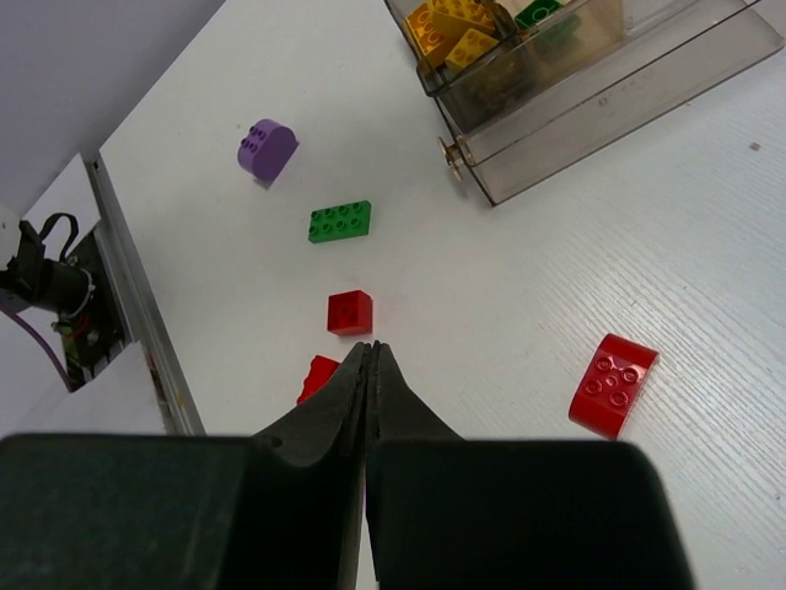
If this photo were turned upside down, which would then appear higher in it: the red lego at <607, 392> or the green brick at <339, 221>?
the red lego
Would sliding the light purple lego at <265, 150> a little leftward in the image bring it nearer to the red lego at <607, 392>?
no
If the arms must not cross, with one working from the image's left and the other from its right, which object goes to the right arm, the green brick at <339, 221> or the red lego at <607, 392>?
the red lego
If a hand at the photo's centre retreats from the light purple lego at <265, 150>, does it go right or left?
right
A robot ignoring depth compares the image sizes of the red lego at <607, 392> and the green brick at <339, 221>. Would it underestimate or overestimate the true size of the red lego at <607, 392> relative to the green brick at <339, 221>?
overestimate
